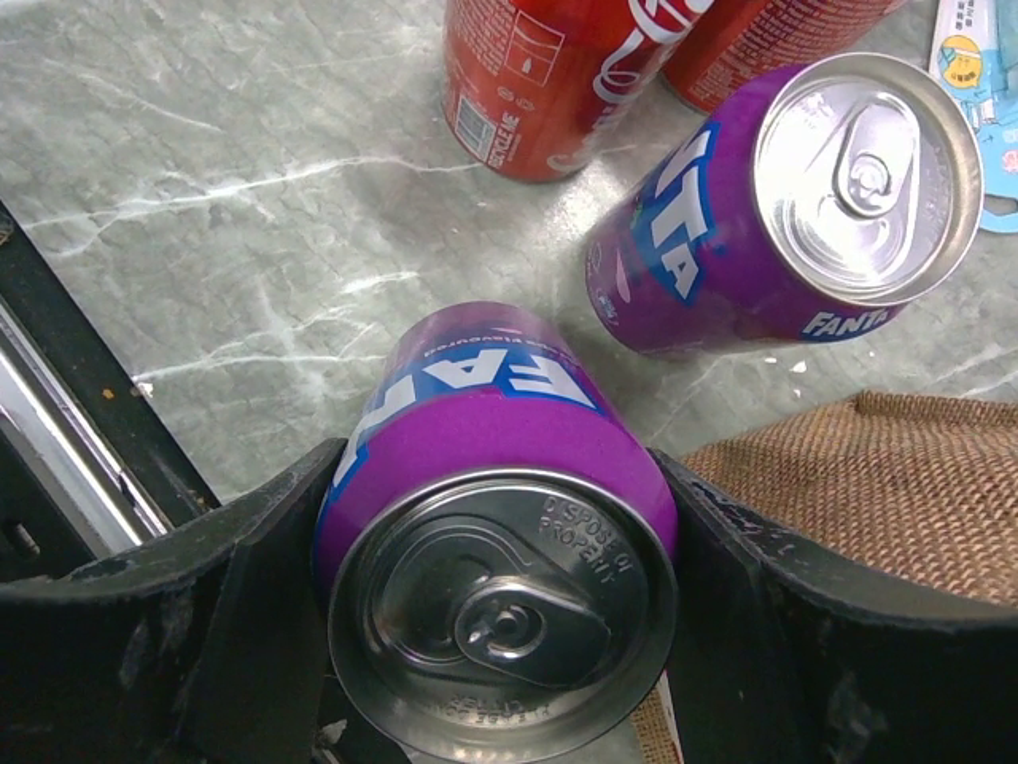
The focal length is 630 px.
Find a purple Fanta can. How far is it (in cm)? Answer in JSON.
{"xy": [821, 199], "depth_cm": 12.9}
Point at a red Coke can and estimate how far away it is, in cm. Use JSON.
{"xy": [546, 75], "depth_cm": 15.3}
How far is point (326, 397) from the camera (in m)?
0.22
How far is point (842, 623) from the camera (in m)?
0.07
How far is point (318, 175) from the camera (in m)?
0.22
